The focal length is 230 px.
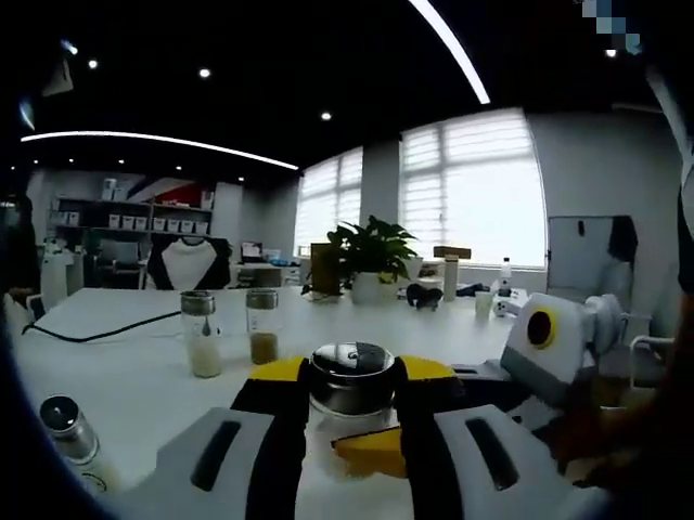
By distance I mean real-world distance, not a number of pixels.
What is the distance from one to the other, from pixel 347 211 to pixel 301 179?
157.2 centimetres

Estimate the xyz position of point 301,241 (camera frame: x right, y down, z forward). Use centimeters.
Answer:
(-96.9, -30.8, 414.9)

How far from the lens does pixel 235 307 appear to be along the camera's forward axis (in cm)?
67.8

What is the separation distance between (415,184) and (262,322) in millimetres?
2607

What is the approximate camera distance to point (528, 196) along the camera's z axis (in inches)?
65.44

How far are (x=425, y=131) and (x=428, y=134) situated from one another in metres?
0.076

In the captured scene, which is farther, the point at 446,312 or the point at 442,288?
the point at 442,288

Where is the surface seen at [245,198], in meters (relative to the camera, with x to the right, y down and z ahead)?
(-2.547, -1.379, 4.798)

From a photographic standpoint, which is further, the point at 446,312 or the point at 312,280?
the point at 312,280

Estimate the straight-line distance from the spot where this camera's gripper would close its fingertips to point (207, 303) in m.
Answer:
0.236

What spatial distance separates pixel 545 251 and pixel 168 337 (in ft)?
8.020

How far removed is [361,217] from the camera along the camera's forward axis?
310.6 cm

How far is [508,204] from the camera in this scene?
1.827m

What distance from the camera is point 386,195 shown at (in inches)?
111.30

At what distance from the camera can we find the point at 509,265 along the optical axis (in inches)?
35.10

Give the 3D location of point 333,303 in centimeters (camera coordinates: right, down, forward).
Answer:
(-8.2, 18.2, 88.4)

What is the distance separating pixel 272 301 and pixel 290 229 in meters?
4.290

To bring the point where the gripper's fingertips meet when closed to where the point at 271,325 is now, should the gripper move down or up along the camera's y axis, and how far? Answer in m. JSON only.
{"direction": "down", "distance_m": 0.058}

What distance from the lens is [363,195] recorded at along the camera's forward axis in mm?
3092

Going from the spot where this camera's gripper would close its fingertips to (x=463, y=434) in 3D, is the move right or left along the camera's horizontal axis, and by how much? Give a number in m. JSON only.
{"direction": "right", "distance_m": 0.033}

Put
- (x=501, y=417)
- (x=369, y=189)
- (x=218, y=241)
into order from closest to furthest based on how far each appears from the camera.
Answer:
(x=501, y=417) → (x=218, y=241) → (x=369, y=189)

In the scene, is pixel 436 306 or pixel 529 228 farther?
pixel 529 228

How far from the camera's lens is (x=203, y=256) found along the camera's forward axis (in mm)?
968

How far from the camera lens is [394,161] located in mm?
2753

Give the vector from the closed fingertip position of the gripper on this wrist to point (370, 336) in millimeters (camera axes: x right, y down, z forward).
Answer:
(41, 138, 397)

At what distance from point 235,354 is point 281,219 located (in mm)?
4639

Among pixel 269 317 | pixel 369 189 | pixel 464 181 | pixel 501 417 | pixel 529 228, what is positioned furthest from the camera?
pixel 369 189
